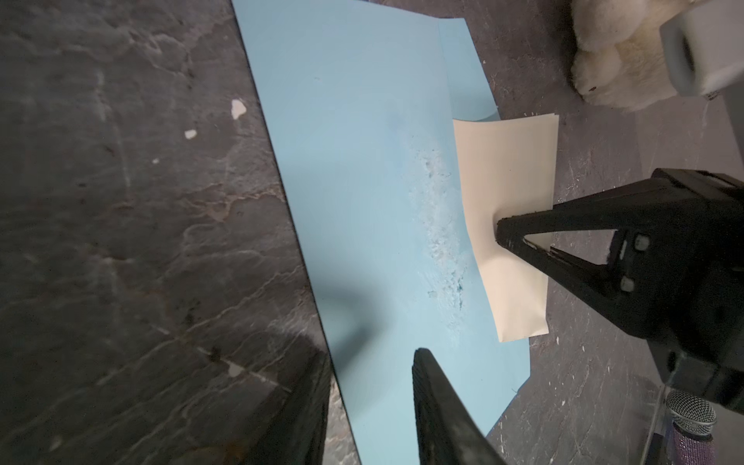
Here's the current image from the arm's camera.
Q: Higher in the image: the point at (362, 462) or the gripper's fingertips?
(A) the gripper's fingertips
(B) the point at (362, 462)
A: A
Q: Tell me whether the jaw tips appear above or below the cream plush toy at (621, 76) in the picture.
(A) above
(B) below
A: B
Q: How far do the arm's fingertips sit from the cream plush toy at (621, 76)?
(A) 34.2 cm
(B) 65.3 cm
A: A
